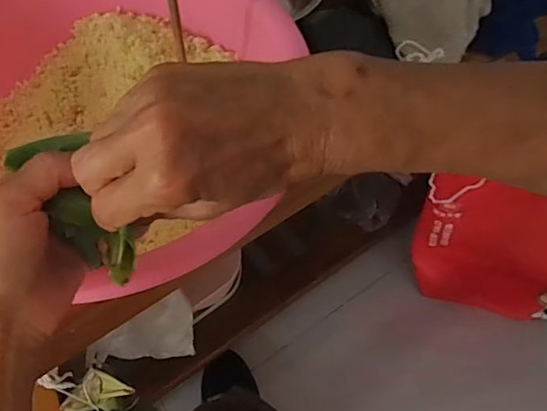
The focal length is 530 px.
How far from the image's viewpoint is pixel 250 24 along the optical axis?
0.468m

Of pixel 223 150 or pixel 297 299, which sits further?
pixel 297 299

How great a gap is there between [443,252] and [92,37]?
64.7cm

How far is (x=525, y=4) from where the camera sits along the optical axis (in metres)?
0.615

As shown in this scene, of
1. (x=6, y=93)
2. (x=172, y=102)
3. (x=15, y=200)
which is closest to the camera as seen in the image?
(x=172, y=102)

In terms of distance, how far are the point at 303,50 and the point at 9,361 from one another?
12.59 inches

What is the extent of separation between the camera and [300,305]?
2.854 ft

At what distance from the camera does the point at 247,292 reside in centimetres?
85.4

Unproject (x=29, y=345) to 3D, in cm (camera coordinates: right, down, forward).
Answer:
(-11.6, 6.7, 23.6)

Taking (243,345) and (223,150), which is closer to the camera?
(223,150)

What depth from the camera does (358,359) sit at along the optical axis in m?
0.873

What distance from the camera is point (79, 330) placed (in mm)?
425

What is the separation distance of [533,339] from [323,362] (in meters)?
0.365

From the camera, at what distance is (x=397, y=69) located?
0.239 metres

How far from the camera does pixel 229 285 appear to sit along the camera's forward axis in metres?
0.787

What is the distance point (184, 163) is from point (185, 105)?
24mm

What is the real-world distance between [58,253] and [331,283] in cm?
64.3

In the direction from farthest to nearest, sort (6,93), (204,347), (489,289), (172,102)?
1. (489,289)
2. (204,347)
3. (6,93)
4. (172,102)

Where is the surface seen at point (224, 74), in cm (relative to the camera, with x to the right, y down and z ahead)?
(-2.2, -5.5, 22.8)

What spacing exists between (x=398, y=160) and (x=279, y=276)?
0.646 meters

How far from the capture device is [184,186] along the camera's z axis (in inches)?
8.13

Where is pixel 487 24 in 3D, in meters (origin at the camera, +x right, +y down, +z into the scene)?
(0.220, -0.189, 0.613)

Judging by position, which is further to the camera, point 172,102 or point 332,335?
point 332,335
